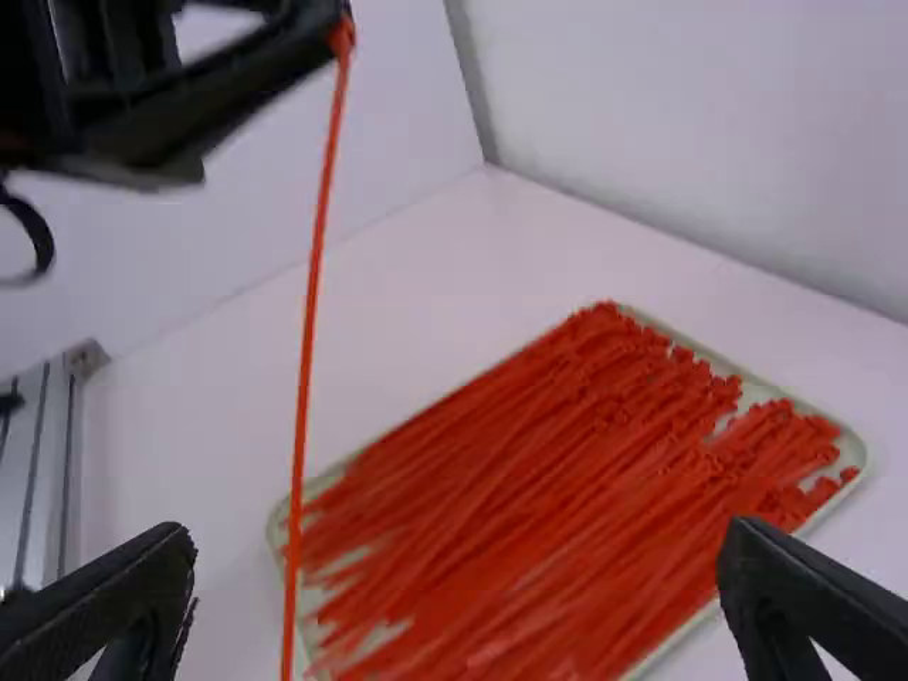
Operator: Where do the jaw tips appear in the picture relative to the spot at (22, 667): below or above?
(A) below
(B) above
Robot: (B)
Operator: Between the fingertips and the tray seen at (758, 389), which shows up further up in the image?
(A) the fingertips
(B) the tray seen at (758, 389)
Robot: (B)
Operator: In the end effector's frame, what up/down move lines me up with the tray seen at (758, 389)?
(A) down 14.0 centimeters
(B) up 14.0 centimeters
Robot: (A)
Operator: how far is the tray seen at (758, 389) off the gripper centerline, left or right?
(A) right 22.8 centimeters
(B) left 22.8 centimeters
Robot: (A)
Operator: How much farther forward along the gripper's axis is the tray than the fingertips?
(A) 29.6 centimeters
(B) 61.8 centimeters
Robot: (A)
